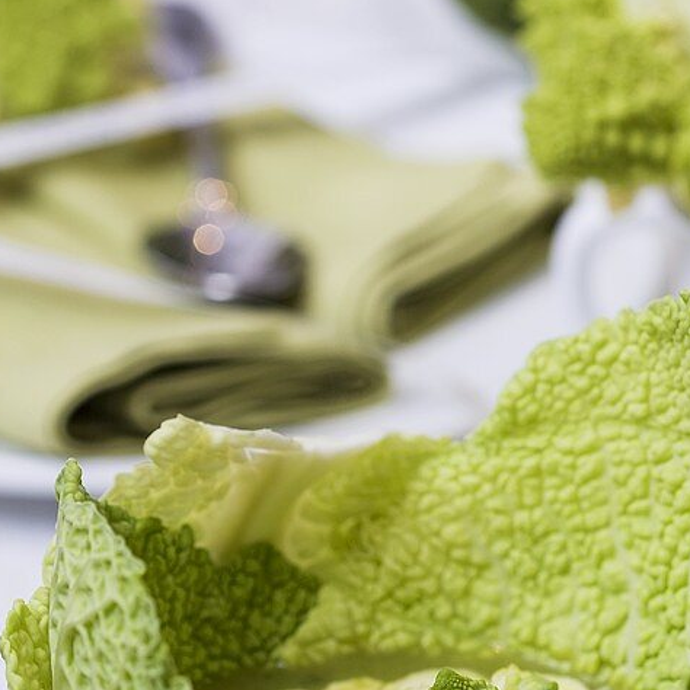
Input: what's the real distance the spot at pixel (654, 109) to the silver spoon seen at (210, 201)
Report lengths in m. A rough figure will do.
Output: approx 0.27 meters
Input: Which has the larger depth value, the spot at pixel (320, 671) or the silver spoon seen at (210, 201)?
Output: The silver spoon seen at (210, 201), it's more distant.
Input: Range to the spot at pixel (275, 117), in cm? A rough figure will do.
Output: Around 98 centimeters.
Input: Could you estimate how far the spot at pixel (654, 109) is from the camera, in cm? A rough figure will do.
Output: Its depth is about 72 centimeters.
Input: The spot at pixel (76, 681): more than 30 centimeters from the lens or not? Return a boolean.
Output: True
